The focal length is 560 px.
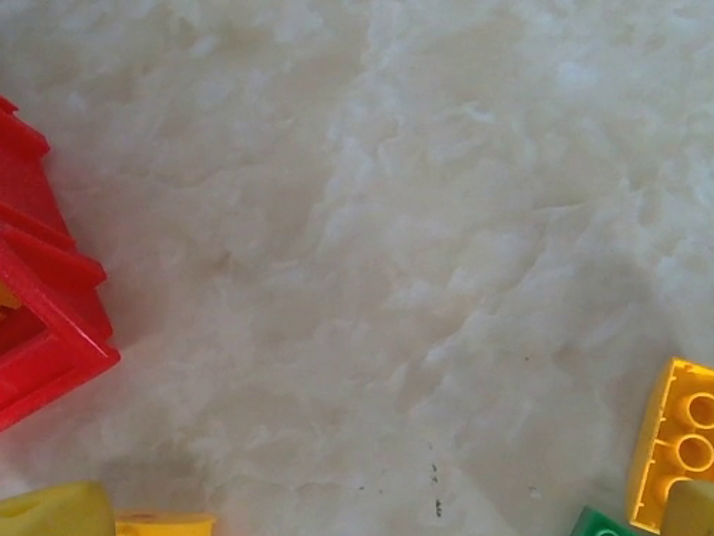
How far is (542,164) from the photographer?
26.3cm

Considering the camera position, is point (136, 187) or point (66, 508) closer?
point (66, 508)

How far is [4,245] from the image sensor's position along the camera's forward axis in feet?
0.718

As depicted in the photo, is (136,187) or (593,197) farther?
(136,187)

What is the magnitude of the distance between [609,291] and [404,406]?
103 millimetres

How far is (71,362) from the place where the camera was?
243 mm

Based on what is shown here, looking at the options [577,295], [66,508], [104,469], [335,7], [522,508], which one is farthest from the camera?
[335,7]

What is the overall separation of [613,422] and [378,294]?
0.115 meters

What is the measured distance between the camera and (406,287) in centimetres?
25.9

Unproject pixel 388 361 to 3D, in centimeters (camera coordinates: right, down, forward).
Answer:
(1.4, 4.2, 25.0)

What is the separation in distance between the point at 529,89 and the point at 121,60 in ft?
0.757

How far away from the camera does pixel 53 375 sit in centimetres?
24.4

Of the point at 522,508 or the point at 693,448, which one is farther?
the point at 522,508

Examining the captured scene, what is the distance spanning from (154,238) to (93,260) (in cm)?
3.5

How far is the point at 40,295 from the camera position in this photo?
0.739 feet

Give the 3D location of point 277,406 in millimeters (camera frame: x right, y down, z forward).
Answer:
(-36, 63, 255)

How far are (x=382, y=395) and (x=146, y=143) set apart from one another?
0.622ft

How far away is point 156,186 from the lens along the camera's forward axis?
30.5cm

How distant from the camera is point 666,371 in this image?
8.21 inches

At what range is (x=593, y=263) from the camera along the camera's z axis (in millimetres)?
244

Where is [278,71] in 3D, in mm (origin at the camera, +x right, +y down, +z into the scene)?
(-42, -105, 310)

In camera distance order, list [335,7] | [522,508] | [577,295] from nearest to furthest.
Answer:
[522,508], [577,295], [335,7]

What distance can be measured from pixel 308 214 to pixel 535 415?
14.2cm
